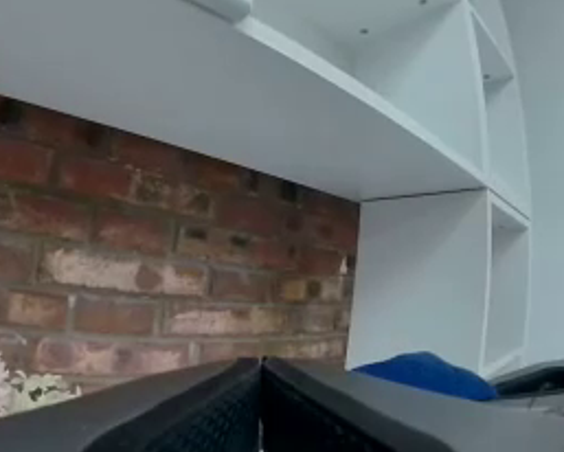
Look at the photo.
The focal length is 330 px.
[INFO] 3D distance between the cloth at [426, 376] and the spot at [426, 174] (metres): 0.268
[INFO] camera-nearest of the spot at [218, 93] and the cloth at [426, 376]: cloth at [426, 376]
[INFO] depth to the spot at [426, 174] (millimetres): 408
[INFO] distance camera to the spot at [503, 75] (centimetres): 63.1
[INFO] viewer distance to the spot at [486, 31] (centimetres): 51.1
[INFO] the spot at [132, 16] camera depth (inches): 6.4
